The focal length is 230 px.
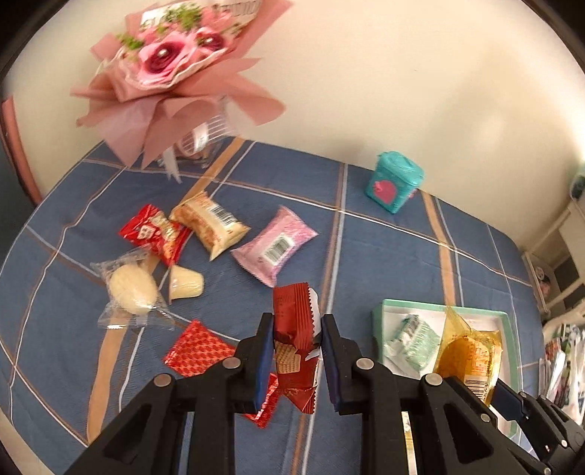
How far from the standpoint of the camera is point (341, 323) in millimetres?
248

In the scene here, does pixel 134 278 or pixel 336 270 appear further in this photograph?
pixel 336 270

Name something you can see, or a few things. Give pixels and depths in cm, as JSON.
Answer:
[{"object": "blue checked tablecloth", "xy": [384, 258], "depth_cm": 31.7}, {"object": "dark red crinkled wafer packet", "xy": [294, 332], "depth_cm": 10.6}]

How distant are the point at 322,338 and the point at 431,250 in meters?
0.329

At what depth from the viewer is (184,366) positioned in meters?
0.184

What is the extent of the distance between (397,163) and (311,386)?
356mm

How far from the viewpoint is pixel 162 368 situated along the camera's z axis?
7.08 inches

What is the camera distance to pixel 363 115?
15.25 inches

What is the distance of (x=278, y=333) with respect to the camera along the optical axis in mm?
107

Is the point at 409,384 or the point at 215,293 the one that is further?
the point at 215,293

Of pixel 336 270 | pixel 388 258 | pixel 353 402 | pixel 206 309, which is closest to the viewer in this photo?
pixel 353 402

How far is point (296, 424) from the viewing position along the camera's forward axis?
6.68 inches

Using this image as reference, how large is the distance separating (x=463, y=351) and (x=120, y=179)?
21.19 inches

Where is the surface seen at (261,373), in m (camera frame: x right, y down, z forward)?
(-0.011, 0.049, 0.072)

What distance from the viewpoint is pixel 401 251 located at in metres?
0.332

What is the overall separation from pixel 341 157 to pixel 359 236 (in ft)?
0.706

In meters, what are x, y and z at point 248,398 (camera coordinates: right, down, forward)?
(-0.015, 0.052, 0.060)

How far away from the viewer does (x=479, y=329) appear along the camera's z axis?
265 mm
